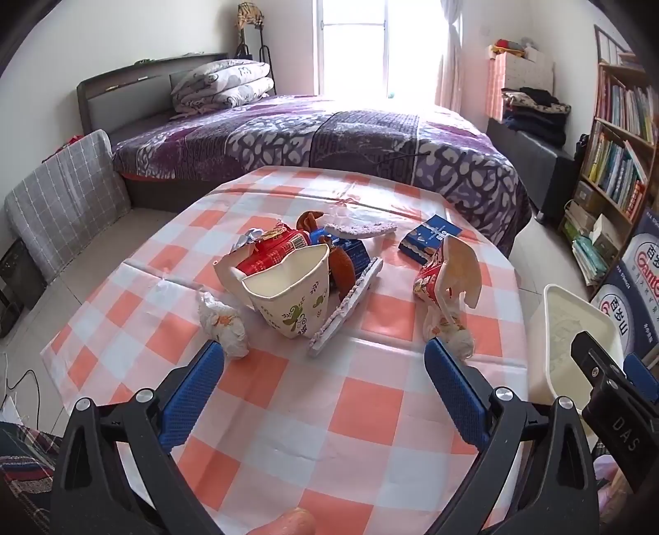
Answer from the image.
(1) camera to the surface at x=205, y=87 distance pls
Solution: Roughly 1197 millimeters.
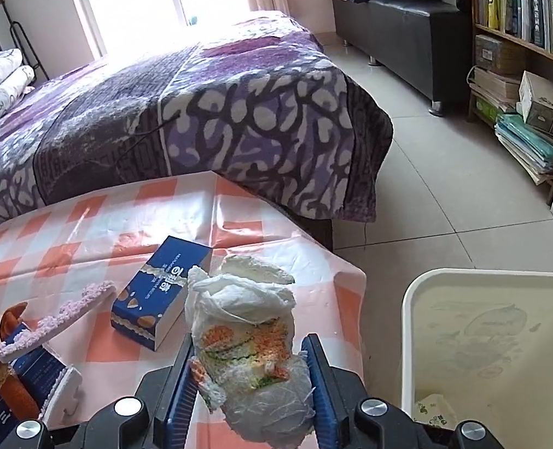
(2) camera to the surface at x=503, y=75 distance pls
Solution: Roughly 777 millimeters.
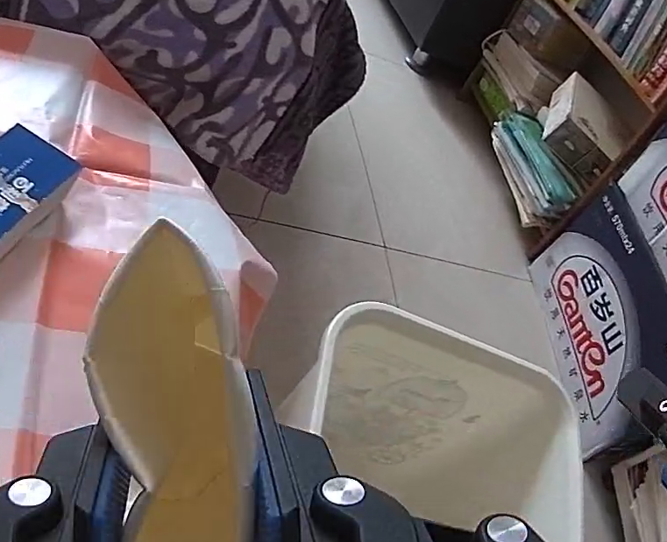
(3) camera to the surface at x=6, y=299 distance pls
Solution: Roughly 234 millimeters.
